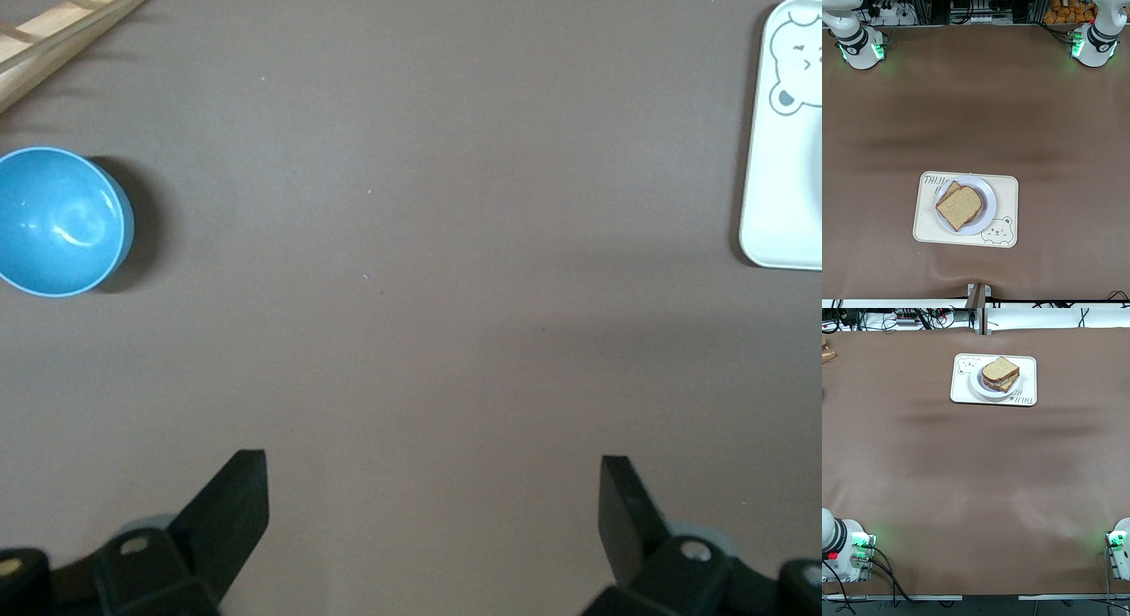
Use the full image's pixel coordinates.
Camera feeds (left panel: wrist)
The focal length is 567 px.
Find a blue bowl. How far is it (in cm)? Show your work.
Pixel: (60, 222)
Edge pixels: (66, 151), (66, 296)
Size in pixels = 296 - 151 = 145 px
Actual size ≈ 13.4 cm
Distance from the camera = focal length × actual size / size in pixels = 567 × 13.4 / 145 = 52.4 cm
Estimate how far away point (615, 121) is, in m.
0.565
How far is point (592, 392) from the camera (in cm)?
59.7
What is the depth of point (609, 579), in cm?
62.4
